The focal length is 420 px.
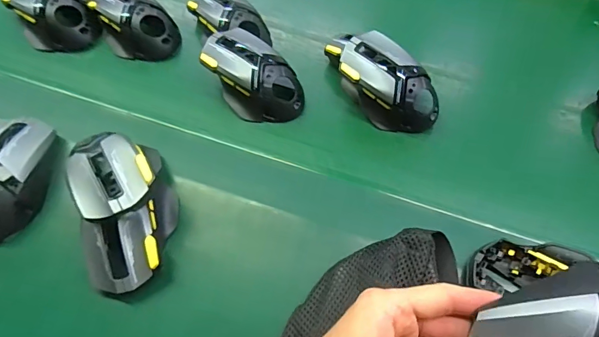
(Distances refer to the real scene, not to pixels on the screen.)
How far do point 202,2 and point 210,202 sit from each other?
0.251m

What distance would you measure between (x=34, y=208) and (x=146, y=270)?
0.133 metres

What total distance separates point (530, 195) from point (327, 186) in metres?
0.205

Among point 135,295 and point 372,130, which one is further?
point 372,130

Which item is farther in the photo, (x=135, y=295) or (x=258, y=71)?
(x=258, y=71)

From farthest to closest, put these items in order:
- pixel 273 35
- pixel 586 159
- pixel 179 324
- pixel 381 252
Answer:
pixel 273 35 → pixel 586 159 → pixel 179 324 → pixel 381 252

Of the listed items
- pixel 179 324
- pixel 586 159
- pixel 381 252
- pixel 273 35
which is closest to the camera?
pixel 381 252

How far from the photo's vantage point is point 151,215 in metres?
0.379

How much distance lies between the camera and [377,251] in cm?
33.6

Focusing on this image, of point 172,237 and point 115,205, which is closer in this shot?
point 115,205

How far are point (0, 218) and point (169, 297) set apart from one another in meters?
0.160

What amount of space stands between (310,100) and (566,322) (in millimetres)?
343

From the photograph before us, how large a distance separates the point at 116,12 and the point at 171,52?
0.066 metres

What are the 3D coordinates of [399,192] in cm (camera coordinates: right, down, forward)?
(10.2, 2.4, 41.0)

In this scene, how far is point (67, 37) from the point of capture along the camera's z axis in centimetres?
51.0

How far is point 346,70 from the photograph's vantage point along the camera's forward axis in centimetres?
43.1

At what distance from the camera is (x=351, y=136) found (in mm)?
451

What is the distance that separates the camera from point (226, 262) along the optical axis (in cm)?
39.1

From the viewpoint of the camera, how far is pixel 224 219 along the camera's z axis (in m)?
0.404

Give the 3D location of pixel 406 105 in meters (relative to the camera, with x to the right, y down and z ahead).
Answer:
(0.110, -0.063, 0.417)

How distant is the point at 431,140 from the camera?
443 mm

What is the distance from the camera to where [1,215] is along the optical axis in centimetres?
40.0

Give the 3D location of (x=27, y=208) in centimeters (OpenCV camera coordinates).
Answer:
(-24.1, 3.8, 41.1)
